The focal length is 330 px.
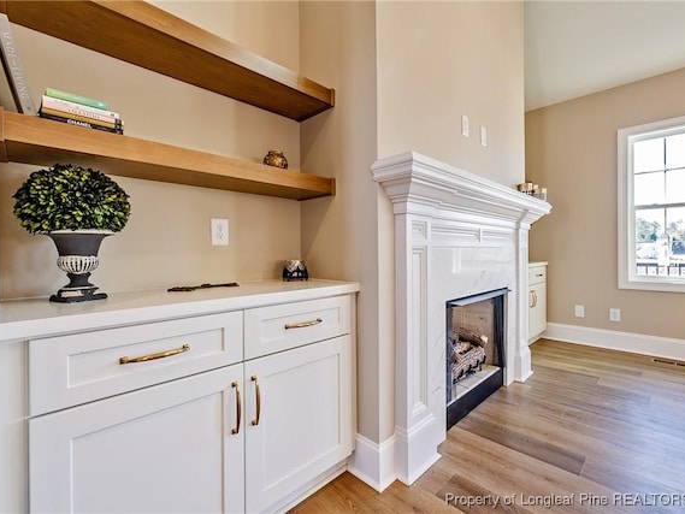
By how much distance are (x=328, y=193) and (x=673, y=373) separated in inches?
123

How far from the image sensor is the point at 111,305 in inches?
38.4

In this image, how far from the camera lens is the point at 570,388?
2331 mm

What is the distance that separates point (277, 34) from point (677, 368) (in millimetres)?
3869

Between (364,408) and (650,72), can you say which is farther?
(650,72)

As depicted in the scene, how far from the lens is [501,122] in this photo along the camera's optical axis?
2.33 m

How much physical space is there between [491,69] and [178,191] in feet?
6.98

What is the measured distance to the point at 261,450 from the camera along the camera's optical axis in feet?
3.88

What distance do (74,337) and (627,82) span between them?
4.55 metres

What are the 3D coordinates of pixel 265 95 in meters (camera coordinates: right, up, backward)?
(-0.35, 0.75, -1.56)

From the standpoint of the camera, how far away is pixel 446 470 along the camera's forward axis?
1.51 meters

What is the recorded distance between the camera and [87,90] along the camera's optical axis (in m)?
1.24

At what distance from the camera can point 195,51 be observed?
4.06 ft

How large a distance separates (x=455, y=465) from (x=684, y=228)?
3.21 metres

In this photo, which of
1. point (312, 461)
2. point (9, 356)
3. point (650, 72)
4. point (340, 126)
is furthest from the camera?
point (650, 72)

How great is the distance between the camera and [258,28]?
167 cm

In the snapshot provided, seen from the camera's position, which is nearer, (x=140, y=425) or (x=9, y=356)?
(x=9, y=356)

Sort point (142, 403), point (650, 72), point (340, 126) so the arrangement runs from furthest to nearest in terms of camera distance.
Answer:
point (650, 72) → point (340, 126) → point (142, 403)

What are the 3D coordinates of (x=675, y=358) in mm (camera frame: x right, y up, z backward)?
(3016, -913, -2884)

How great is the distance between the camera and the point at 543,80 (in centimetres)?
324

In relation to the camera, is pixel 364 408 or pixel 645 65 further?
pixel 645 65

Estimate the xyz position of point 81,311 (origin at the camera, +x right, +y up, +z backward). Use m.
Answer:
(-0.67, -0.14, -0.88)

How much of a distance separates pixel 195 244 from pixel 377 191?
2.69 feet
